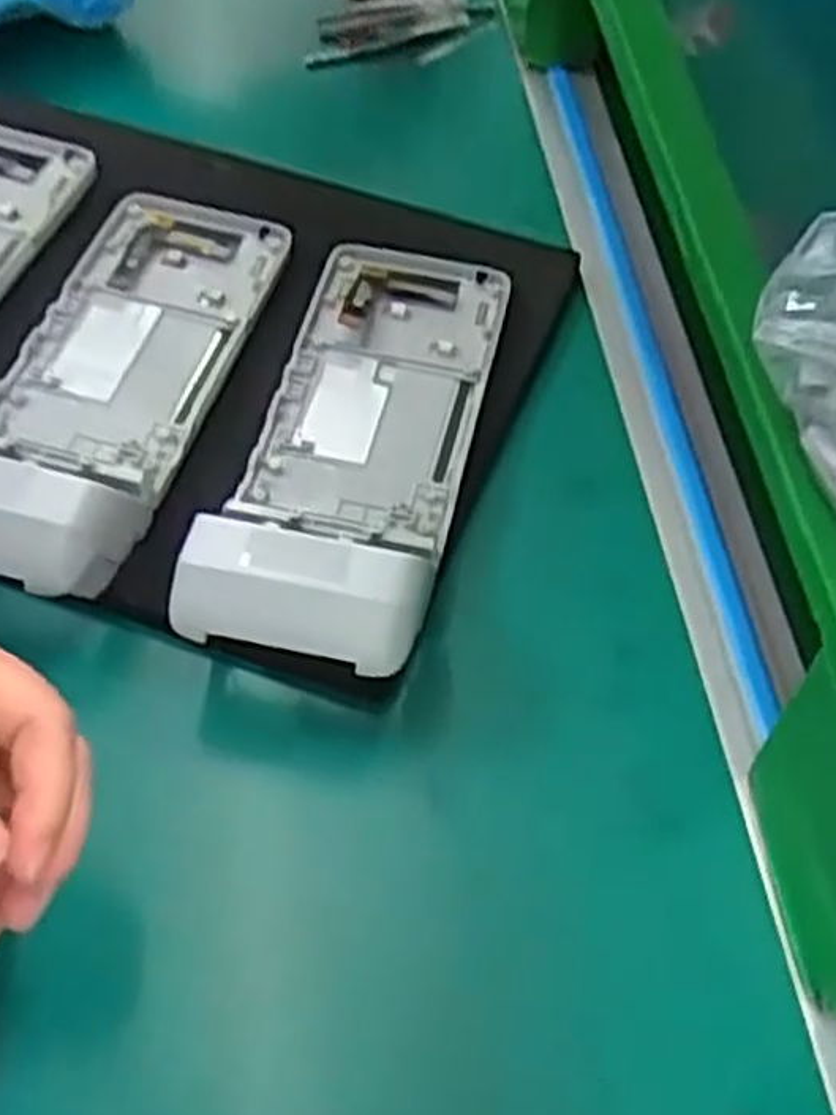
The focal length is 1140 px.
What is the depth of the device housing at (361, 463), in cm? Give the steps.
Edge pixels: (391, 250), (284, 654)
True size ≈ 15.4 cm
Size in pixels = √((391 - 284)² + (654 - 250)²) = 418 px
Distance from the camera = focal length × true size / size in pixels = 1140 × 15.4 / 418 = 42.0 cm
